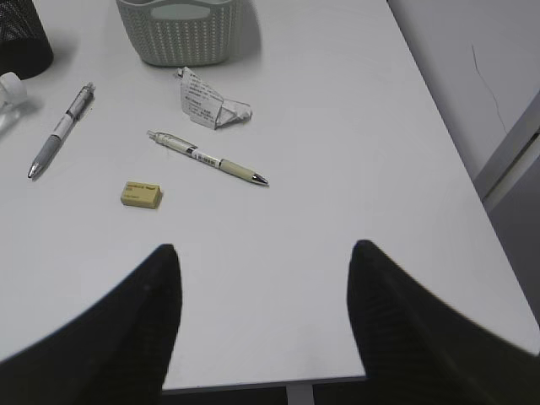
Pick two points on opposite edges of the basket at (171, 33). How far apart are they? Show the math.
Physical size ≈ 13.1 cm
Opposite edges: (127, 33), (238, 33)
Size in the image = 238 - 127 = 111 px
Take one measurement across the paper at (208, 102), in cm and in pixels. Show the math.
Physical size ≈ 4.1 cm
Opposite edges: (197, 122), (216, 91)
Size in the image = sqrt((216 - 197)^2 + (122 - 91)^2) = 36 px
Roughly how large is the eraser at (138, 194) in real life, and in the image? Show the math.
Physical size ≈ 3.5 cm
Opposite edges: (122, 192), (160, 197)
Size in the image = sqrt((160 - 122)^2 + (197 - 192)^2) = 38 px
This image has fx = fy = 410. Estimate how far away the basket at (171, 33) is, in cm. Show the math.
Depth = focal length * physical size / size in the image = 410 * 13.1 / 111 = 48.4 cm
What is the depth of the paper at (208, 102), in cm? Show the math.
Depth = focal length * physical size / size in the image = 410 * 4.1 / 36 = 46.7 cm
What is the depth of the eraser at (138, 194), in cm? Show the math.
Depth = focal length * physical size / size in the image = 410 * 3.5 / 38 = 37.8 cm
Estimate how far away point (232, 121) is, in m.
0.478
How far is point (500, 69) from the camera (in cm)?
45.5
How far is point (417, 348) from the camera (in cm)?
7.5
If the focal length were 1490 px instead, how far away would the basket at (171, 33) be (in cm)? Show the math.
Depth = focal length * physical size / size in the image = 1490 * 13.1 / 111 = 175.8 cm
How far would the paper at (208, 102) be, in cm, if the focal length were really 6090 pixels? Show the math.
Depth = focal length * physical size / size in the image = 6090 * 4.1 / 36 = 693.6 cm
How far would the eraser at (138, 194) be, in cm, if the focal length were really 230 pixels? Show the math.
Depth = focal length * physical size / size in the image = 230 * 3.5 / 38 = 21.2 cm
